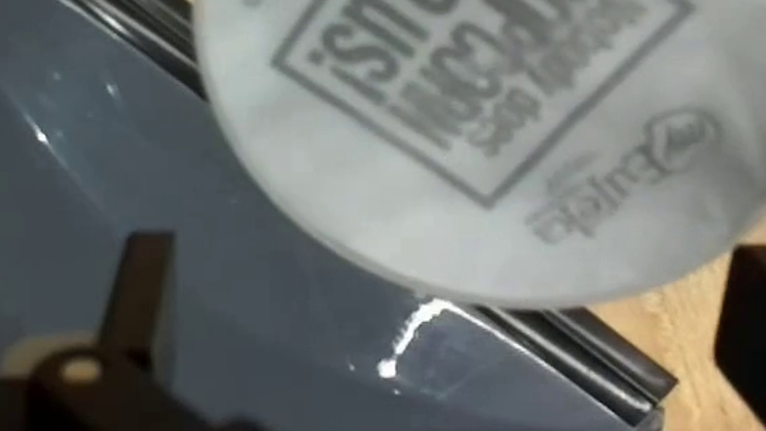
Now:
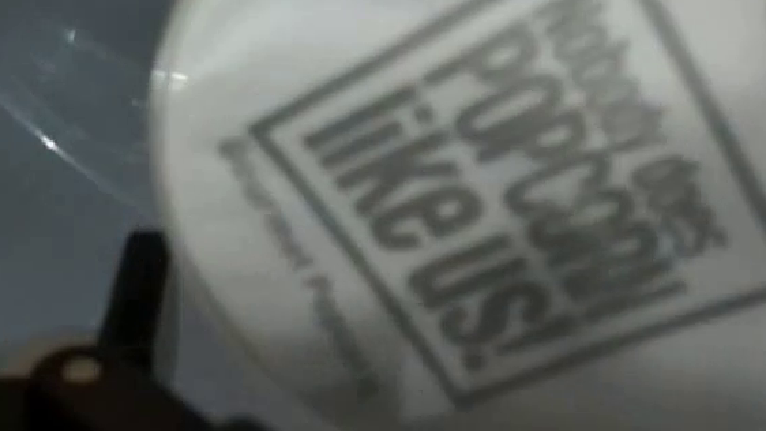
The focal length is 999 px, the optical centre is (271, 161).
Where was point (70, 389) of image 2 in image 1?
on the gripper
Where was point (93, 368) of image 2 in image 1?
on the gripper
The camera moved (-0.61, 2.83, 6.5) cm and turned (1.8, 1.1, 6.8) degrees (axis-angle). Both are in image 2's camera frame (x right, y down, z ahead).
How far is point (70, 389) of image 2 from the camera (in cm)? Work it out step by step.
In image 1: it moves with the camera, so can't triangulate
Depth ≈ 10.9 cm
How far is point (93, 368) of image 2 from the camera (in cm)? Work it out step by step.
In image 1: it moves with the camera, so can't triangulate
Depth ≈ 11.2 cm
